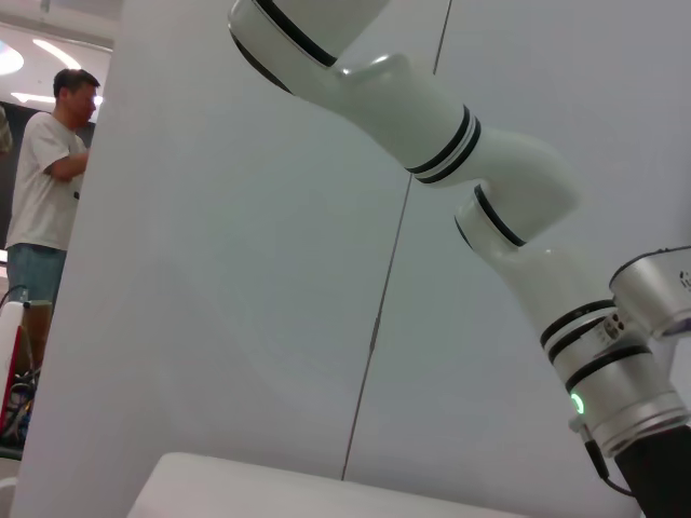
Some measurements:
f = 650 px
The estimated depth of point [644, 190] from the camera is 786 mm.
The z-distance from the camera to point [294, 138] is 754 mm.
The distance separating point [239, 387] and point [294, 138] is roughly 296 mm.
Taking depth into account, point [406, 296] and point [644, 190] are 311 mm apart.
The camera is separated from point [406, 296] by 769 mm.
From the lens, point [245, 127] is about 752 mm away.
